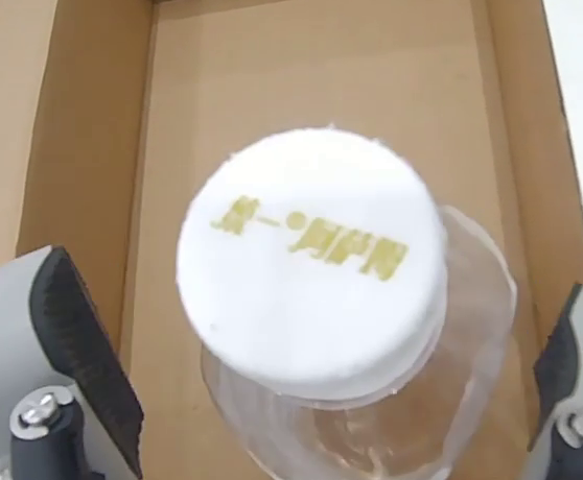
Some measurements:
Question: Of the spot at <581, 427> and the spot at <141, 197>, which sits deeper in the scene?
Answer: The spot at <141, 197>.

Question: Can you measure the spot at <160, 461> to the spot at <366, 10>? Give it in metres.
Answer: 0.261 m.

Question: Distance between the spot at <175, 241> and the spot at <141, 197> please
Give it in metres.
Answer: 0.035 m.

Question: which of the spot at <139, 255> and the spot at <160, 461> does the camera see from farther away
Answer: The spot at <139, 255>.

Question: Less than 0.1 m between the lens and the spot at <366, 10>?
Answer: No.

